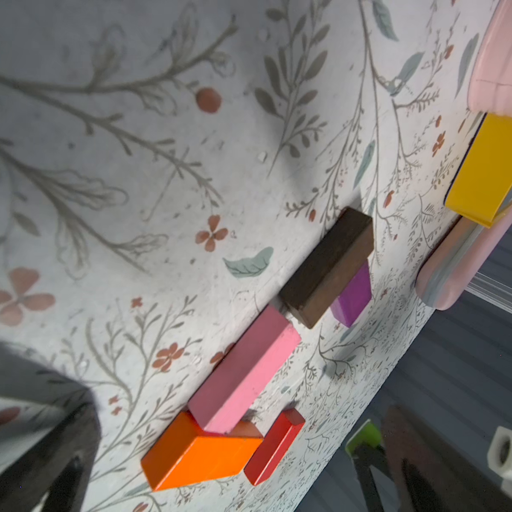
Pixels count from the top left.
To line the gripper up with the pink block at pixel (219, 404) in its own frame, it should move 1.1 centimeters to the left and 2.7 centimeters down.
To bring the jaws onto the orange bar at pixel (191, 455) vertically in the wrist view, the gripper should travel 4.8 centimeters down.
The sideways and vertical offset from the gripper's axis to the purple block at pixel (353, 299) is 7.2 centimeters to the right and 2.0 centimeters down.
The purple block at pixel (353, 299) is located 11.9 centimeters from the end effector's fingertips.
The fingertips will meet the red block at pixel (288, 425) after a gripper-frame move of 3.7 centimeters to the right, 13.8 centimeters down and 9.2 centimeters forward.
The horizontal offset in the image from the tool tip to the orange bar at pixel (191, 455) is 2.4 centimeters to the left.
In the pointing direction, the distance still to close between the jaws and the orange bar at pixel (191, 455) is 1.6 centimeters.
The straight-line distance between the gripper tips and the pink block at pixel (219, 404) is 3.9 centimeters.
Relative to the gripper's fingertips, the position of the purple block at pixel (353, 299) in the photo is higher.
